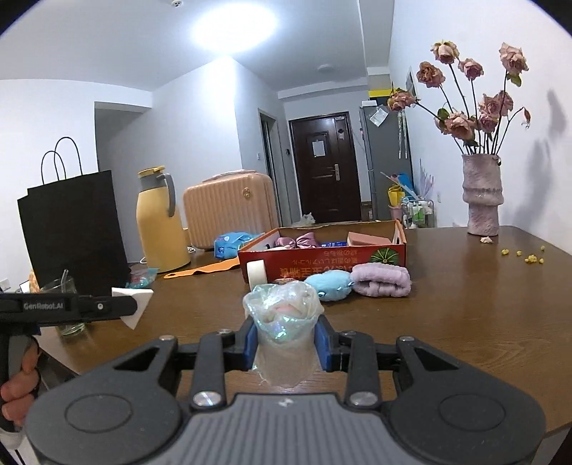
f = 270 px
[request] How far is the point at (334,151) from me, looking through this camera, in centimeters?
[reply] Approx. 465.2 centimeters.
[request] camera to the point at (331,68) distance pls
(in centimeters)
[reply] Approx. 339.8 centimeters.
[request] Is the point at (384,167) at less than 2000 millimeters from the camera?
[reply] No.
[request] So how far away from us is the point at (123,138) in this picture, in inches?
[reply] Approx. 129.8 inches.
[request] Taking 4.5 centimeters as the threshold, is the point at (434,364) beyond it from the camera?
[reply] Yes.
